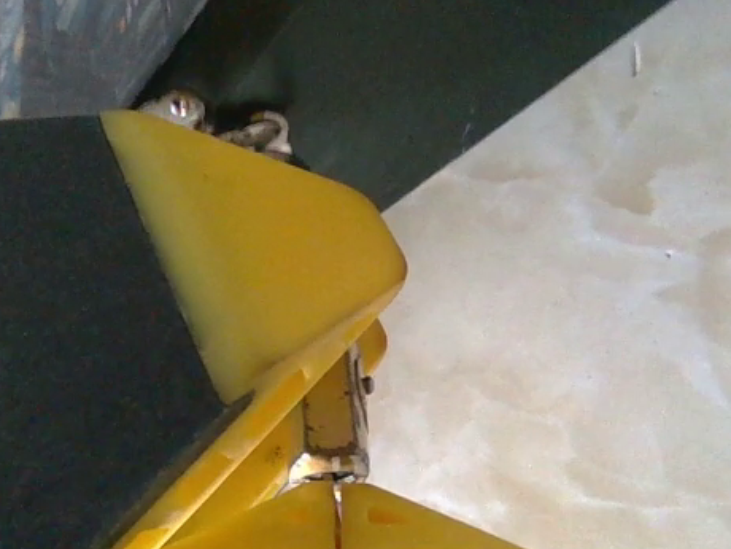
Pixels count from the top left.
[INFO] farther from viewpoint the spot at 501,164 vs the padlock at 339,425: the spot at 501,164
[INFO] the spot at 258,543 observed depth: 7.2 centimeters
[INFO] the thin key at 337,514 camera distance: 7.9 centimeters
[INFO] farther target (the spot at 556,350, the spot at 221,260): the spot at 556,350
[INFO] proximity winner the spot at 714,439 vs the spot at 566,148: the spot at 714,439
[INFO] depth to the spot at 658,21: 13.9 centimeters
